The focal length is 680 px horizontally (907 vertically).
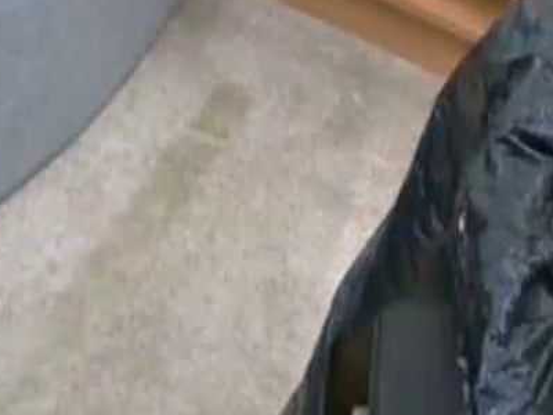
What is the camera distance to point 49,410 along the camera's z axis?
0.522 meters

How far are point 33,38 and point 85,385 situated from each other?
0.737ft

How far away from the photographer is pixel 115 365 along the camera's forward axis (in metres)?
0.555

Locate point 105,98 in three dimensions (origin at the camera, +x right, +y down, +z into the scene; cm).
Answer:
(-16.8, -8.1, 75.6)

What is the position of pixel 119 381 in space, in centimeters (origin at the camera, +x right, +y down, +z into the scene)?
(-11.6, 10.0, 54.6)

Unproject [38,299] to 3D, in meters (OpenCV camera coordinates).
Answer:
(-0.184, 0.056, 0.585)

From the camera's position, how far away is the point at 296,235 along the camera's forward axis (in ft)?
2.234

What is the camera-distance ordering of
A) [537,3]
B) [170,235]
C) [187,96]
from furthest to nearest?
[187,96], [170,235], [537,3]

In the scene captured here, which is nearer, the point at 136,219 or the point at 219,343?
the point at 219,343

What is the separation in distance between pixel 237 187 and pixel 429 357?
619 mm

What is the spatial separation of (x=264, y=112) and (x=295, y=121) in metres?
0.035

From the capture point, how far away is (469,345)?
0.094 metres

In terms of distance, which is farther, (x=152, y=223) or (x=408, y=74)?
(x=408, y=74)

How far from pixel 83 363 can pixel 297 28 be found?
0.507m

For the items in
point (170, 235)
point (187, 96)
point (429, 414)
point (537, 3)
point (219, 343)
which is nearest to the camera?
point (429, 414)

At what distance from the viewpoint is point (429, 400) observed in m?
0.091

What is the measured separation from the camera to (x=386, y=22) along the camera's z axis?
934mm

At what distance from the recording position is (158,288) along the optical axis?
61.2 centimetres

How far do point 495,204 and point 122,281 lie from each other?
21.09 inches

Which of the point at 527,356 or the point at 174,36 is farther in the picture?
the point at 174,36

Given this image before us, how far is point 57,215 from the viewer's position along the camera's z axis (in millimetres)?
650

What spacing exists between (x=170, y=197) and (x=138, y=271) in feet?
0.278

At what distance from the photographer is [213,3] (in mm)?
939
